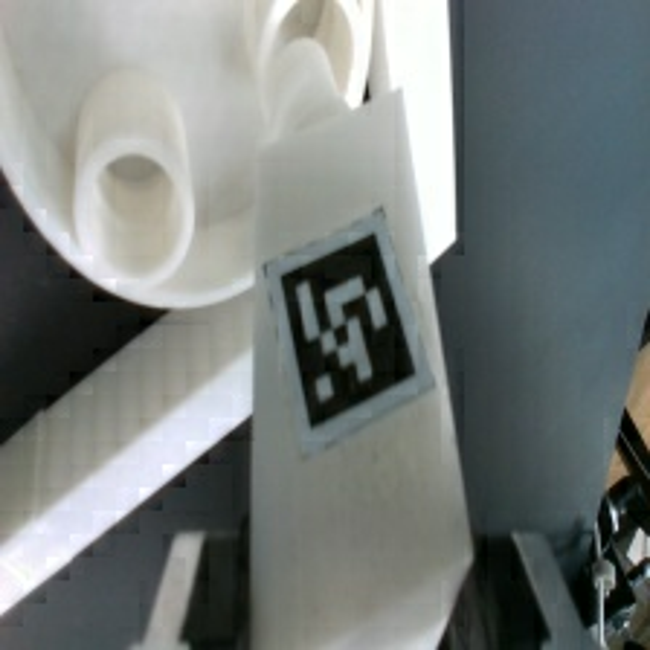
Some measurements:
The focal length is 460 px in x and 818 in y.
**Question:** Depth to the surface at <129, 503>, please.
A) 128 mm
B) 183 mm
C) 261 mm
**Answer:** B) 183 mm

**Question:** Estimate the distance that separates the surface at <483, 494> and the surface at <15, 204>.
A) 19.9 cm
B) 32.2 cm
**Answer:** B) 32.2 cm

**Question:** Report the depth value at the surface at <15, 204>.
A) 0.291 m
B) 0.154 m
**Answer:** B) 0.154 m

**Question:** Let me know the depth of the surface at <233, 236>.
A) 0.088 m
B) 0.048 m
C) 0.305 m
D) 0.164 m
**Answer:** D) 0.164 m

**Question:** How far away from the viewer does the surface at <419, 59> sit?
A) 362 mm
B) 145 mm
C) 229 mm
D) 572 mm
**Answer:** B) 145 mm

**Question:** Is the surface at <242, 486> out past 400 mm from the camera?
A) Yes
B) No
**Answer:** B) No

